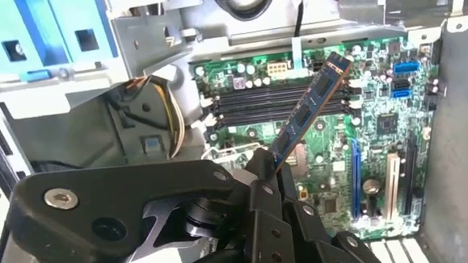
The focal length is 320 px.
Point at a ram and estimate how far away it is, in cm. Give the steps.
Position in the image: (311, 114)
Endpoints: (274, 153), (343, 57)
Span in pixels = √((343 - 274)² + (153 - 57)²) = 118 px
True span ≈ 5.2 cm
Distance from the camera = focal length × true span / span in pixels = 320 × 5.2 / 118 = 14.1 cm
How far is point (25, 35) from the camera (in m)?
0.172
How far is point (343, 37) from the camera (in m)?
0.315
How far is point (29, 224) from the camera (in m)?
0.063
